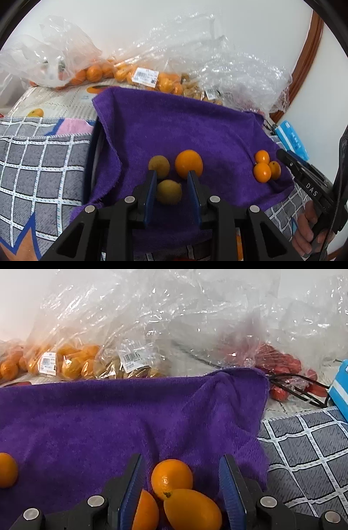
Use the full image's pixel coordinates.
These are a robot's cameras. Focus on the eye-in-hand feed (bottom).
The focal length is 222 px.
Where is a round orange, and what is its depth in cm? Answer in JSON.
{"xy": [172, 478], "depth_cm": 14.9}
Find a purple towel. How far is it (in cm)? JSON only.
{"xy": [91, 424], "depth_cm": 23.3}
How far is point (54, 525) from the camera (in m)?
0.064
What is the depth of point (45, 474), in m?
0.176
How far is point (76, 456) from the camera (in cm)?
19.7
